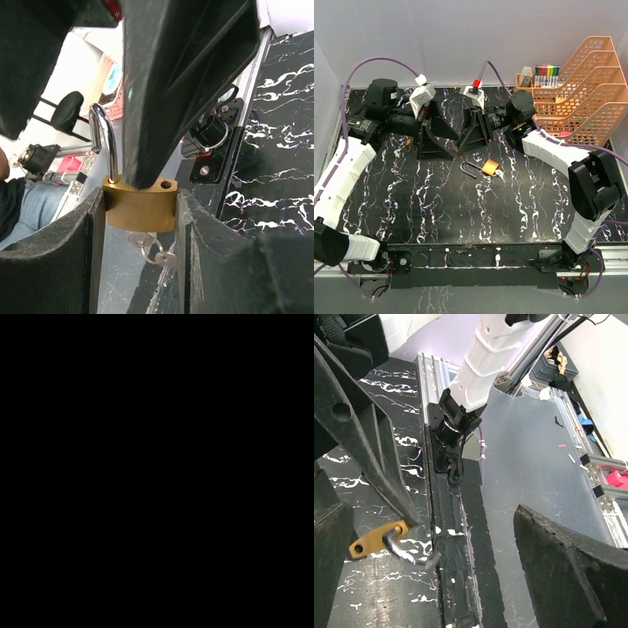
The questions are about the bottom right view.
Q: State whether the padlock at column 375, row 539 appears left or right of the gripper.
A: Left
